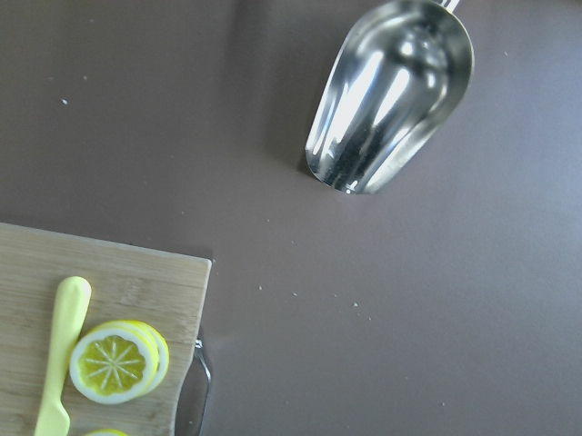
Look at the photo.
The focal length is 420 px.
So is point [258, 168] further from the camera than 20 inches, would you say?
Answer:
no
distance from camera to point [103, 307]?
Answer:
~12.2 inches
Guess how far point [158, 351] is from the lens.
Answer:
~12.3 inches
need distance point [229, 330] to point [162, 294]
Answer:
~2.5 inches
